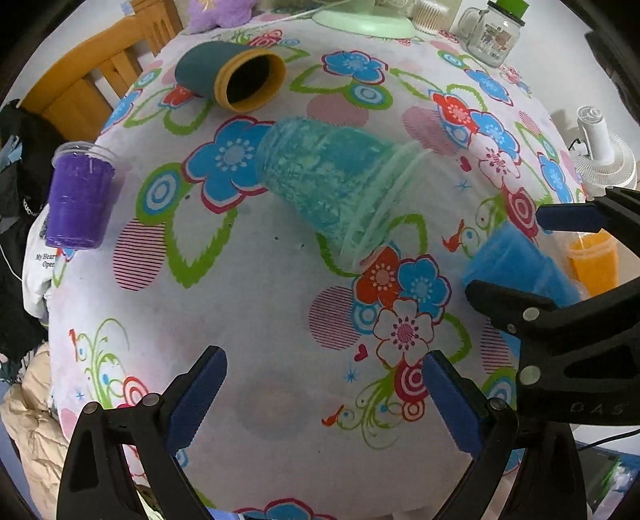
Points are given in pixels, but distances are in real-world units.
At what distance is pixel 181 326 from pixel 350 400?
0.393 ft

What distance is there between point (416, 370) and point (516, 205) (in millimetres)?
180

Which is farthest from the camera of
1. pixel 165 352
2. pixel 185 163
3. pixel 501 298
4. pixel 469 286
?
pixel 185 163

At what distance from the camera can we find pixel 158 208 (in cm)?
15.7

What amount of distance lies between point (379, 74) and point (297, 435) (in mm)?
339

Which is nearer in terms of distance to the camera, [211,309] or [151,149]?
[211,309]

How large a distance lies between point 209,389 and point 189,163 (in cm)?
17.2

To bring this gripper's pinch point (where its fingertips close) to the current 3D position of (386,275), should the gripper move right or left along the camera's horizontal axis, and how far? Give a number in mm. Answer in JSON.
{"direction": "right", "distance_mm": 41}

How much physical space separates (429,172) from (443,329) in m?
0.121

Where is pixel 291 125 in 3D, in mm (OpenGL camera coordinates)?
(-17, 82, -112)

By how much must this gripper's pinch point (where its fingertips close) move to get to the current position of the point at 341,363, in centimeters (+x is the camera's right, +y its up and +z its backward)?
(1.2, -1.6, -1.2)

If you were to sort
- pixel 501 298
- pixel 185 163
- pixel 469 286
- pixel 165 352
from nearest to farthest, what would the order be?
pixel 501 298 < pixel 469 286 < pixel 165 352 < pixel 185 163

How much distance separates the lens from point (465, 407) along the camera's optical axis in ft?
0.212

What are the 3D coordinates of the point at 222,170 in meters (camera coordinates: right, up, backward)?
(-0.077, 0.083, -0.164)

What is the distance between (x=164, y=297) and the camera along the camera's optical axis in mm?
145

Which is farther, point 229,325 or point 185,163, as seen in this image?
point 185,163

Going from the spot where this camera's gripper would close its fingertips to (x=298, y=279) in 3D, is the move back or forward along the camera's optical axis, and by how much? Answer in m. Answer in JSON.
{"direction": "forward", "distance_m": 0.020}

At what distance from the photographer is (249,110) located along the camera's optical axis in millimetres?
175

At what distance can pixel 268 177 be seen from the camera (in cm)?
12.4

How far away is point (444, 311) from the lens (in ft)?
0.496

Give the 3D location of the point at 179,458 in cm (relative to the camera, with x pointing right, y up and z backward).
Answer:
(-10.5, -13.3, -12.2)

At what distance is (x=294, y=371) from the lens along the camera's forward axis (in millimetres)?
141

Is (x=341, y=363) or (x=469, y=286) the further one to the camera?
(x=341, y=363)

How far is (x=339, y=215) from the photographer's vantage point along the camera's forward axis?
0.102m

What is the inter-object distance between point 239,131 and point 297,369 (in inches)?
7.46

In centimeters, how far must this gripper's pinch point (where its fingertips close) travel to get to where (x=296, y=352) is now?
2.2

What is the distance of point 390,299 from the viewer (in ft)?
0.496
